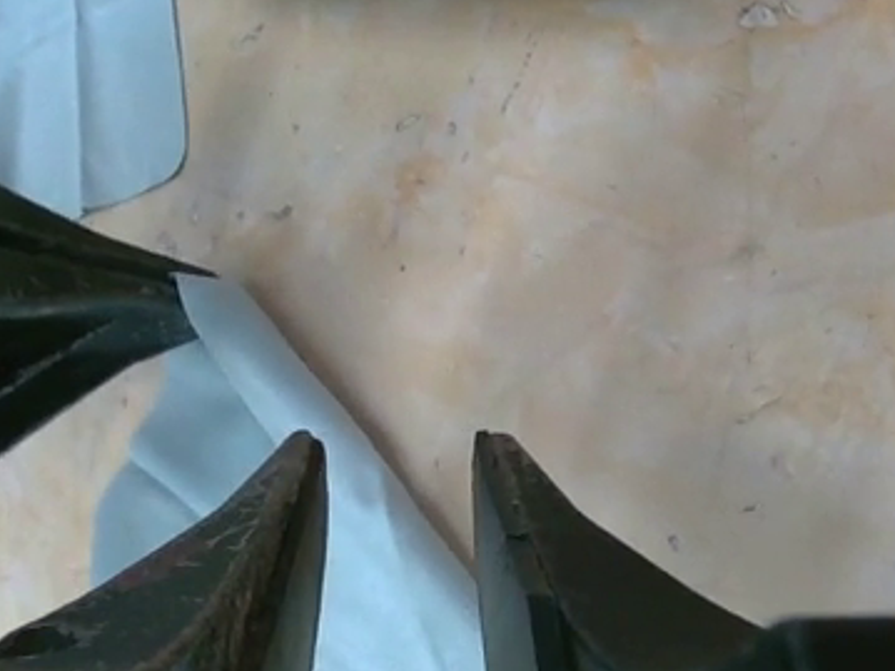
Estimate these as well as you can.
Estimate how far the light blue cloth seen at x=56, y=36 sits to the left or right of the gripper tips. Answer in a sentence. It's 4.6 inches left.
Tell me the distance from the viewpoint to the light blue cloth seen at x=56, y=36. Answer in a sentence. It's roughly 12.3 inches from the lens.
